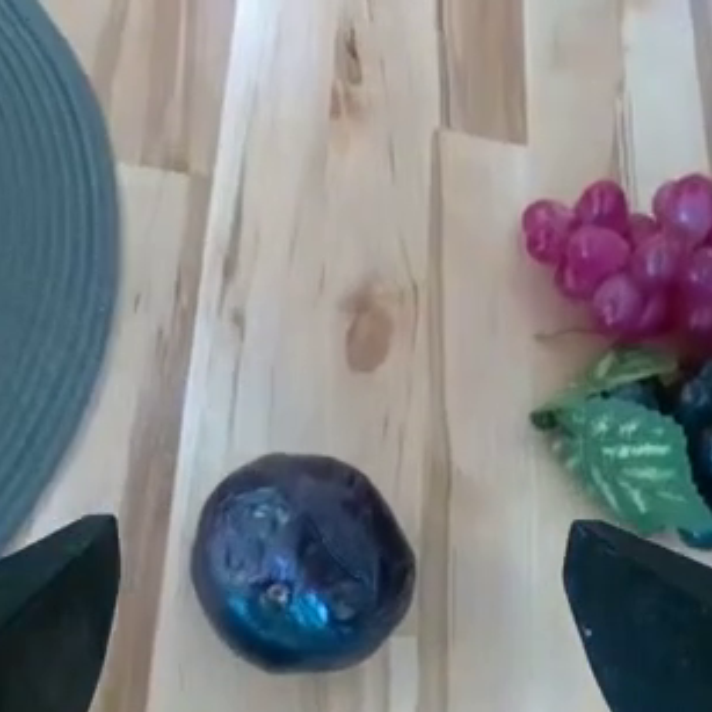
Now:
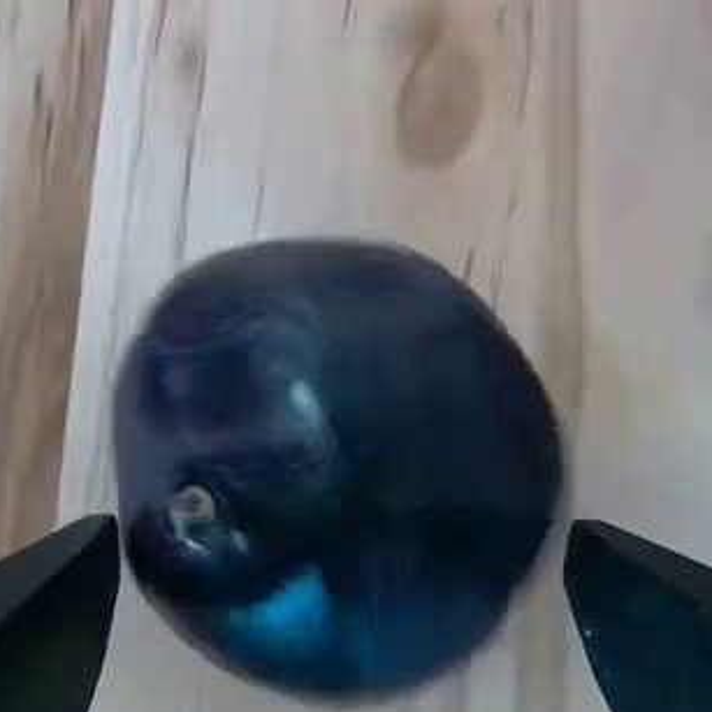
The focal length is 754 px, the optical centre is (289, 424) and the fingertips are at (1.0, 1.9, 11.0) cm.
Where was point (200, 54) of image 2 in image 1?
[242, 315]
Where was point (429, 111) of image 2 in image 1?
[363, 342]
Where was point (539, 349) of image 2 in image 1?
[426, 472]
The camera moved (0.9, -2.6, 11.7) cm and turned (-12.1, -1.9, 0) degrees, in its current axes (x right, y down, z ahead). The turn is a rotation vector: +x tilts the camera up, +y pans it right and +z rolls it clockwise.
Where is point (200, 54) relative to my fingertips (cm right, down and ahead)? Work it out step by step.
Match in image 1: (242, 315)
Lens distortion: small
Corrected for the turn = (242, 315) rotated by (12.1, 1.9, 0) degrees = (265, 145)
Disparity in y = 145 - 54 = 91 px
Pixels from centre = 145 - 424 = -279 px
Depth = (focal length · move down - pixels from centre · move ahead) / disparity = (754 · (-2.6) - (-279) · 11.7) / 91 = (-1960.4 - (-3264.3)) / 91 = 1303.9 / 91 = 14.3 cm
Right of the camera = (x - centre x) · depth / focal length = (200 - 289) · 14.3 / 754 = -1.7 cm
Down from the camera = (y - centre y) · depth / focal length = (54 - 424) · 14.3 / 754 = -7.0 cm
From the fingertips = (right, down, depth) - fingertips = (-1.7, -7.0, 14.3) - (1.0, 1.9, 11.0) = (-2.7, -8.9, 3.3) cm
If I closed now, would that point be between the fingertips? no
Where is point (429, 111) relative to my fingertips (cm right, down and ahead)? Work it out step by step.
Match in image 1: (363, 342)
Lens distortion: small
Corrected for the turn = (363, 342) rotated by (12.1, 1.9, 0) degrees = (393, 174)
Disparity in y = 174 - 111 = 63 px
Pixels from centre = 174 - 424 = -250 px
Depth = (focal length · move down - pixels from centre · move ahead) / disparity = (754 · (-2.6) - (-250) · 11.7) / 63 = (-1960.4 - (-2925)) / 63 = 964.6 / 63 = 15.3 cm
Right of the camera = (x - centre x) · depth / focal length = (429 - 289) · 15.3 / 754 = 2.8 cm
Down from the camera = (y - centre y) · depth / focal length = (111 - 424) · 15.3 / 754 = -6.4 cm
From the fingertips = (right, down, depth) - fingertips = (2.8, -6.4, 15.3) - (1.0, 1.9, 11.0) = (1.8, -8.3, 4.3) cm
If I closed now, would that point be between the fingertips? no
